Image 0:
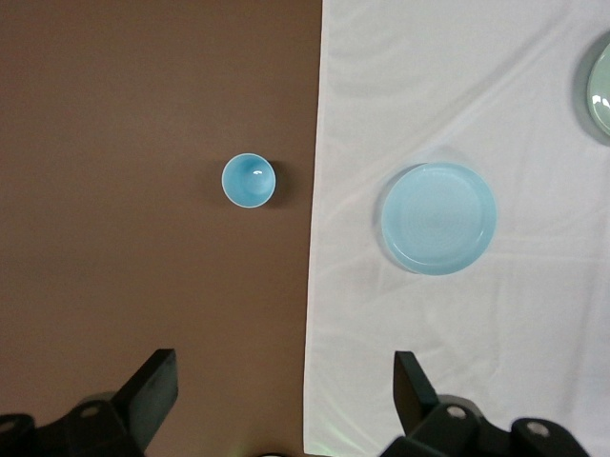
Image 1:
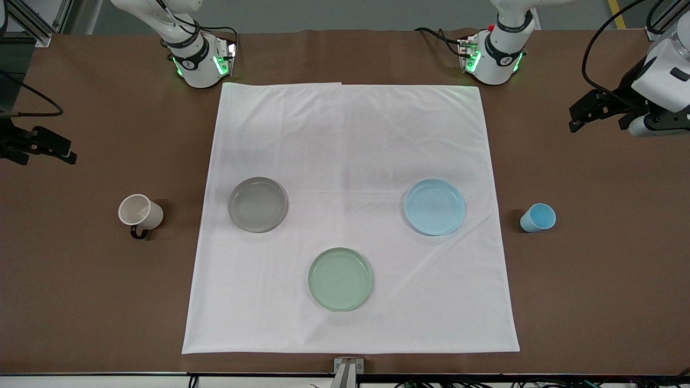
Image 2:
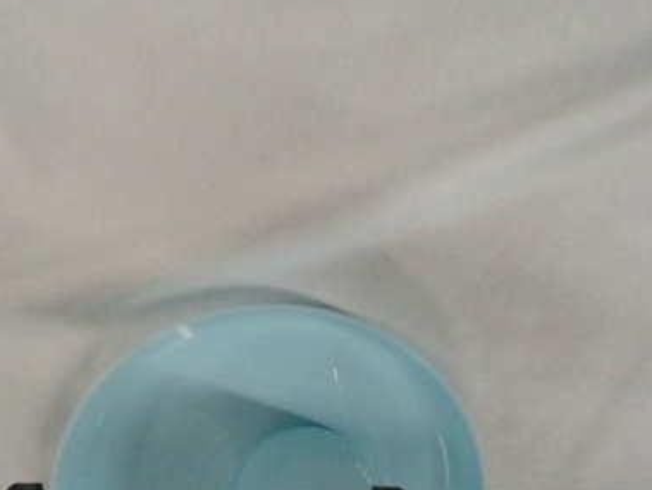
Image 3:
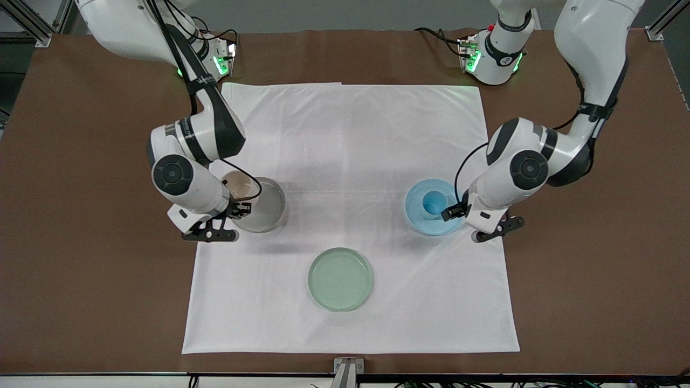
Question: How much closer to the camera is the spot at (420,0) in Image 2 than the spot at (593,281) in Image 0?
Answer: 352 mm

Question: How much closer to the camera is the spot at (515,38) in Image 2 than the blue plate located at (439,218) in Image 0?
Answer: 326 mm

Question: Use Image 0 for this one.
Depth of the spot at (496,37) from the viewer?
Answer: 558 mm

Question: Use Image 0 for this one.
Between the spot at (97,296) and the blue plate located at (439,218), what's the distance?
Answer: 597 mm

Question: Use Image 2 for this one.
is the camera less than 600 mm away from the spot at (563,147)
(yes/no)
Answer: yes

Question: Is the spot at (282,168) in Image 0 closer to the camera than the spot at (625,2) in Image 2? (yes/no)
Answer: no

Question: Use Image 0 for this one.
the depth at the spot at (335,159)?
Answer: 593 mm

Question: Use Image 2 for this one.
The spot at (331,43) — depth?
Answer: 266 mm

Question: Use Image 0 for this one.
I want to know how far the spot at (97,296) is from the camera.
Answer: 637 mm

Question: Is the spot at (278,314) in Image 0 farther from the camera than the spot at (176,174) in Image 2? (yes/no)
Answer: yes

